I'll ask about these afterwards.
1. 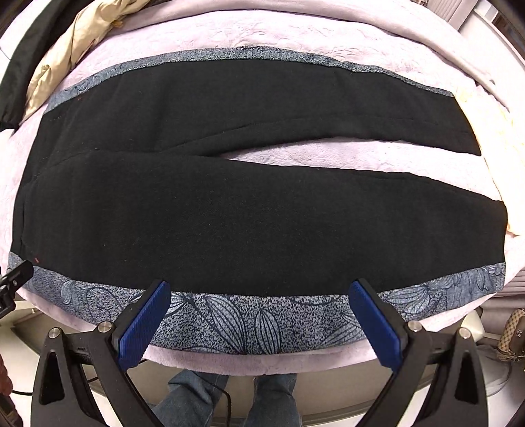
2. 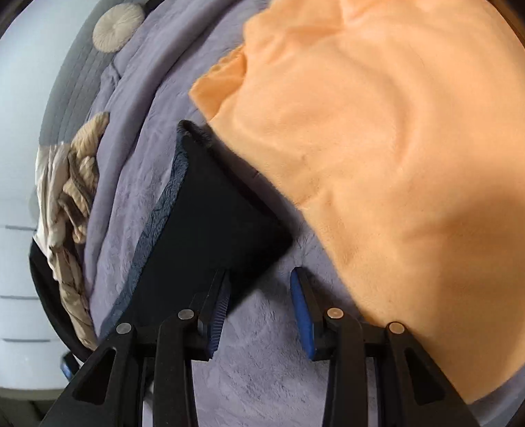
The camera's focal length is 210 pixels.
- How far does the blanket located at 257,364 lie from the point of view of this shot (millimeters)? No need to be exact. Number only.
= 134
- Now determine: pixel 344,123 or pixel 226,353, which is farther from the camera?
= pixel 226,353
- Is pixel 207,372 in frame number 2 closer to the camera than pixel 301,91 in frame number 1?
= yes
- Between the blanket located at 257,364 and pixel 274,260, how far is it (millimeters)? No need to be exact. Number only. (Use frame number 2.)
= 85
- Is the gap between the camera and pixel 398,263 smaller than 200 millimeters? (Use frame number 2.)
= yes
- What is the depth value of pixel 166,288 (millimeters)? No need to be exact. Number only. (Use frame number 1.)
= 106
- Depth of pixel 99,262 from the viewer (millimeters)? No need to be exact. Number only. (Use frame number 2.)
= 416
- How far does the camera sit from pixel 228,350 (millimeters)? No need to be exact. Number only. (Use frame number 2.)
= 152
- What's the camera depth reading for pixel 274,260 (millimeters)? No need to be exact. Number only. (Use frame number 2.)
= 142
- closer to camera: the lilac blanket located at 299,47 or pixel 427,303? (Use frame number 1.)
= pixel 427,303
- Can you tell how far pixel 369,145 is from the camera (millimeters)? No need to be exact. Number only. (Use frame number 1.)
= 221
